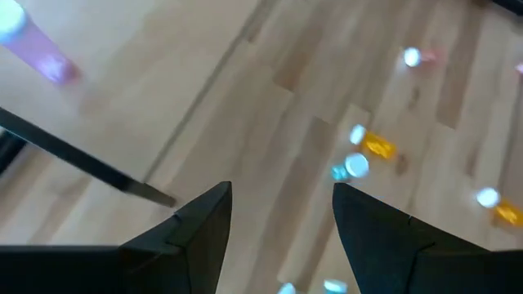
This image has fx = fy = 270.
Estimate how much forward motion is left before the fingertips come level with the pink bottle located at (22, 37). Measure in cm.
Around 7.8 centimetres to go.
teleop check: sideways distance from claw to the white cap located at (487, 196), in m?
I'd say 0.327 metres to the right.
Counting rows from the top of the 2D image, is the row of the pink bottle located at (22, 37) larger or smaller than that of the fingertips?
The row number is smaller for the pink bottle located at (22, 37).
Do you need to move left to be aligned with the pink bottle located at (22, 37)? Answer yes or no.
Yes.
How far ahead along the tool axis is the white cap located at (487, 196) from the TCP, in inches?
9.9 inches.
